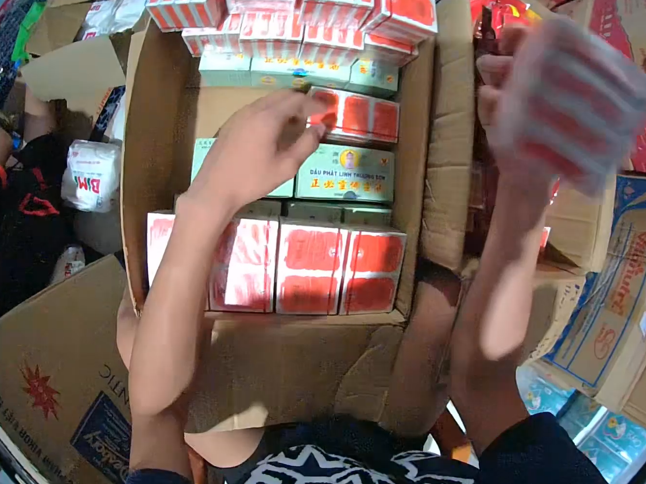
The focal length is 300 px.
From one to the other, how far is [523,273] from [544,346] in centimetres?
25.0

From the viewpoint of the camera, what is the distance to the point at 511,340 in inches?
9.76

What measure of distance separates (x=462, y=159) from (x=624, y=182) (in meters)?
0.58

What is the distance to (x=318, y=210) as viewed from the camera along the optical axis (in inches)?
15.42

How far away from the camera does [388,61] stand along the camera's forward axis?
37.2 centimetres

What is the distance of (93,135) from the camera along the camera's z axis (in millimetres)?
707

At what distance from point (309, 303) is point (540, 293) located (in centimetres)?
30.8

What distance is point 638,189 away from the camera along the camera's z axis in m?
0.38

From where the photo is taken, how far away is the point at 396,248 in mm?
375

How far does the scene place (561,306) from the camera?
1.130 feet

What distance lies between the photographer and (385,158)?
40.4 cm

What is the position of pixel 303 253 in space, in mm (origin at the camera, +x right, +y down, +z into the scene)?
(-23, 13, 347)

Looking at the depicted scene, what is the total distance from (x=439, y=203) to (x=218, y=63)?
343 millimetres

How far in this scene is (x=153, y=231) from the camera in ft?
1.00

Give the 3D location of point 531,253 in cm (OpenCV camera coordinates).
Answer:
(20.2, 1.1, 23.9)

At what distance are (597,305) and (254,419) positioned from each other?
0.65 meters

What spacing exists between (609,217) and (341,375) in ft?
1.74

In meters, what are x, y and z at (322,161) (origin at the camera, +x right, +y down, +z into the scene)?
(-0.002, -0.106, 0.386)
